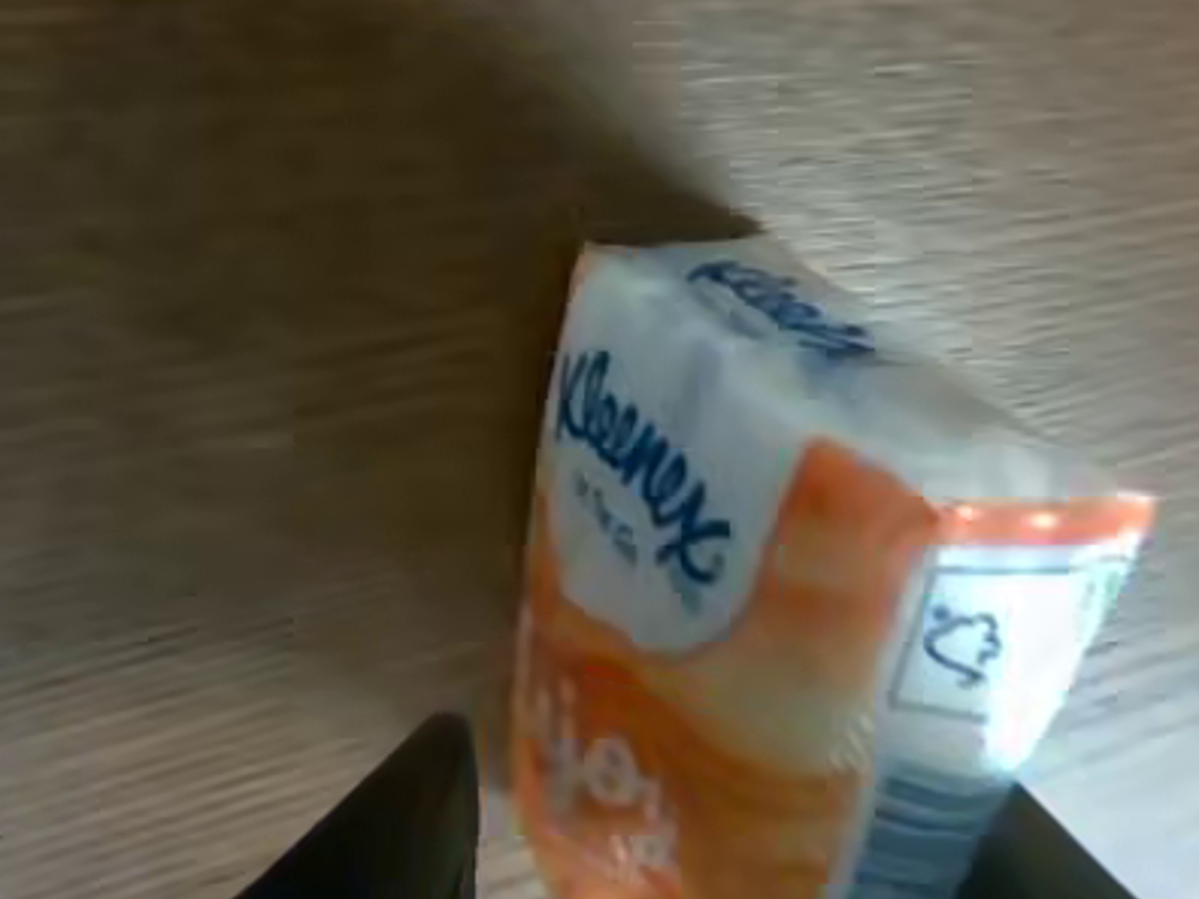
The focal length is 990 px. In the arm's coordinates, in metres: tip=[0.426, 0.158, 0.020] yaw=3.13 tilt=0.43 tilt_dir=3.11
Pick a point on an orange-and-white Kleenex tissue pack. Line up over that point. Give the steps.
Orange-and-white Kleenex tissue pack: at (758, 625)
Going straight down, the gripper lands at: (670, 768)
Error right in the picture ≈ 0.001 m
Error up in the picture ≈ 0.028 m
Picture right, in the arm's axes = (cos(yaw), sin(yaw)) = (cos(3.13), sin(3.13)) = (-1.000, 0.012)
Picture up, in the arm's axes = (-sin(yaw), cos(yaw)) = (-0.012, -1.000)
Move = error right × picture right + error up × picture up = 0.001 × (-1.000, 0.012) + 0.028 × (-0.012, -1.000) = (-0.001, -0.028) m
New position = tip + move = (0.426, 0.158) + (-0.001, -0.028) = (0.425, 0.130) m
Length of the move = √((-0.001)² + (-0.028)²) = 0.028 m
Already lined up (within 0.02 m)? 0.028 ≥ 0.02, so no
